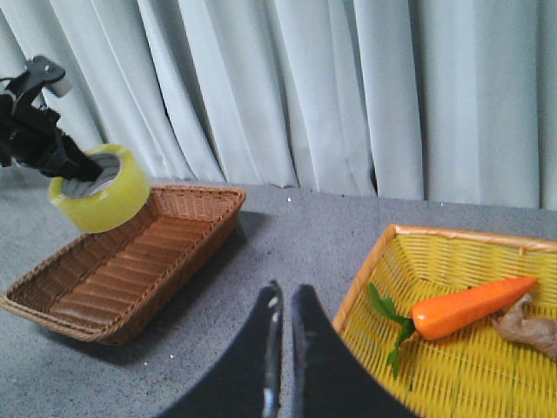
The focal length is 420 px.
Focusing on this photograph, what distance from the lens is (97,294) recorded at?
65.0 cm

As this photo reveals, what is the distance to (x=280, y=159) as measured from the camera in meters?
0.81

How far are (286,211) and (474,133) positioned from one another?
32.8 centimetres

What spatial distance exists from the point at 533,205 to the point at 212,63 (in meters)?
0.56

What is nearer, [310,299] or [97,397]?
[310,299]

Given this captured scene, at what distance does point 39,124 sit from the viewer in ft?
1.53

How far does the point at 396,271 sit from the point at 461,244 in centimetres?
8.2

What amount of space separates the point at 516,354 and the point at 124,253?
0.59m

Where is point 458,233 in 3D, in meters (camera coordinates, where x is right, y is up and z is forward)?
(0.210, -0.040, 0.511)

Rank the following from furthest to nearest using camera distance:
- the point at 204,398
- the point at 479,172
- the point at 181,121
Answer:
1. the point at 181,121
2. the point at 479,172
3. the point at 204,398

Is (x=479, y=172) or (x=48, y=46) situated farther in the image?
(x=48, y=46)

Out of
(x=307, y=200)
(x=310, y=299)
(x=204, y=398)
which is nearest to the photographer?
(x=204, y=398)

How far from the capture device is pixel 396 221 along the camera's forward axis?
672 mm

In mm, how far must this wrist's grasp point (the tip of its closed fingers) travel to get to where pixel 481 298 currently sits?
397

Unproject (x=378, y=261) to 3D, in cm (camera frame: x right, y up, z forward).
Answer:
(11.4, -7.3, 50.7)

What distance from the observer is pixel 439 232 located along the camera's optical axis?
1.711 ft

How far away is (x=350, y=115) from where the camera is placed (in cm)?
67.0

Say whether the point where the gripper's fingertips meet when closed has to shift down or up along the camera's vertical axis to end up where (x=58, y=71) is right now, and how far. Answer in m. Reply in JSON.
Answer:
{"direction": "up", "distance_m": 0.171}

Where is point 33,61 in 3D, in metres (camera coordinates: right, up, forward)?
(-0.274, 0.153, 0.474)

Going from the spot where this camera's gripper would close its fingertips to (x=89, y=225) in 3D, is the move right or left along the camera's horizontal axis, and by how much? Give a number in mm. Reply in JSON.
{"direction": "left", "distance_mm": 236}

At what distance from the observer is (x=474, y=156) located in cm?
62.3

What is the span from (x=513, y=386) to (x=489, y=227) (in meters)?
0.26

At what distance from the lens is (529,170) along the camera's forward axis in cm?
60.7

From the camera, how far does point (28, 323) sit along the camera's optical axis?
643mm

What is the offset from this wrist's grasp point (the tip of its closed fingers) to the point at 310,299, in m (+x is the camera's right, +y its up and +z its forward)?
(0.006, 0.008, -0.016)

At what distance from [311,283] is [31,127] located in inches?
15.26
